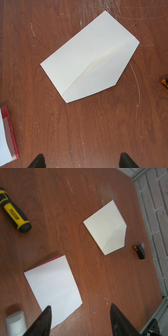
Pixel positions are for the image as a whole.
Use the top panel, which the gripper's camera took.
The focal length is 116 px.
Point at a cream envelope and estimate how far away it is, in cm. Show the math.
Location: (90, 59)
Opposite edges: (57, 90), (129, 32)
Apparent size = √((129 − 57)² + (90 − 32)²) = 92 px
Physical size ≈ 22.1 cm
Depth = focal length × physical size / apparent size = 116 × 22.1 / 92 = 27.9 cm
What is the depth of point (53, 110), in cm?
27.7
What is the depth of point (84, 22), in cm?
31.4
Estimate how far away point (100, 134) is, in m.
0.25
